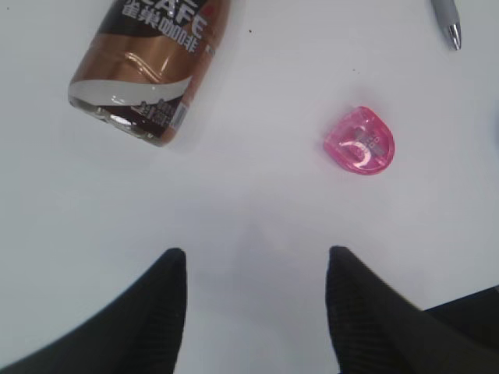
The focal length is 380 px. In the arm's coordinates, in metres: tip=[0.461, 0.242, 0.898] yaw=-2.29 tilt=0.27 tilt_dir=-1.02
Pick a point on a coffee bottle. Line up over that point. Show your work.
Coffee bottle: pixel (137, 78)
Spot straight below the gripper: (237, 200)
Offset right in the image ≈ -0.051 m
Offset up in the image ≈ 0.070 m
Image right, in the arm's axes = (cos(yaw), sin(yaw)) = (cos(-2.29), sin(-2.29)) = (-0.659, -0.752)
Image up, in the arm's axes = (-sin(yaw), cos(yaw)) = (0.752, -0.659)
Move = offset right * image right + offset up * image up = -0.051 * (-0.659, -0.752) + 0.070 * (0.752, -0.659) = (0.086, -0.008) m
Goal = tip + move = (0.461, 0.242) + (0.086, -0.008) = (0.547, 0.234) m
Distance to move = sqrt(0.086^2 + (-0.008)^2) = 0.086 m
Lined up before the move (within 0.02 m)? 0.086 >= 0.02, so no
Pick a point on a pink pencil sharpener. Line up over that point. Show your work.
Pink pencil sharpener: pixel (361, 143)
Spot straight below the gripper: (237, 200)
Offset right in the image ≈ 0.076 m
Offset up in the image ≈ 0.039 m
Image right, in the arm's axes = (cos(yaw), sin(yaw)) = (cos(-2.29), sin(-2.29)) = (-0.659, -0.752)
Image up, in the arm's axes = (-sin(yaw), cos(yaw)) = (0.752, -0.659)
Move = offset right * image right + offset up * image up = 0.076 * (-0.659, -0.752) + 0.039 * (0.752, -0.659) = (-0.021, -0.083) m
Goal = tip + move = (0.461, 0.242) + (-0.021, -0.083) = (0.440, 0.159) m
Distance to move = sqrt((-0.021)^2 + (-0.083)^2) = 0.086 m
Lined up before the move (within 0.02 m)? 0.086 >= 0.02, so no
